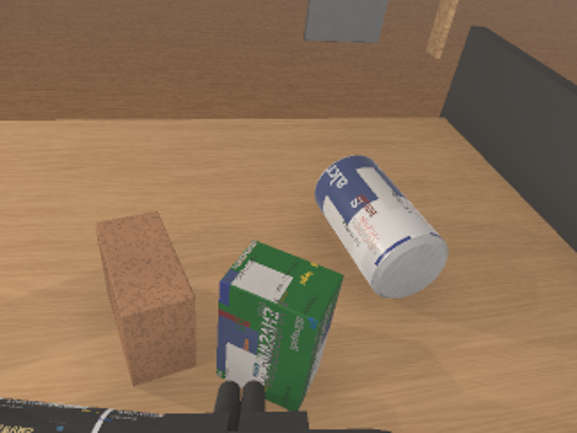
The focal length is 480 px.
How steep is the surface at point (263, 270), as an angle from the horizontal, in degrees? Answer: ~0°
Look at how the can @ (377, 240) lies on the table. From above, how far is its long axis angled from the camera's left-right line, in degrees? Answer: ~70°
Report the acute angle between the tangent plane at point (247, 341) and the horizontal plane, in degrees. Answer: ~90°
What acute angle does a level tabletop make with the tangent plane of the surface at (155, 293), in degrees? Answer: ~0°
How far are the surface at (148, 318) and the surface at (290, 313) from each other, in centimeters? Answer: ~8.3 cm
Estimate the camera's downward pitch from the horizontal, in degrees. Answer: ~38°
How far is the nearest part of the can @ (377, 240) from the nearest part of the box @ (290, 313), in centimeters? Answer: ~7.2 cm
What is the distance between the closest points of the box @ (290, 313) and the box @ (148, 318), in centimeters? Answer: ~1.5 cm
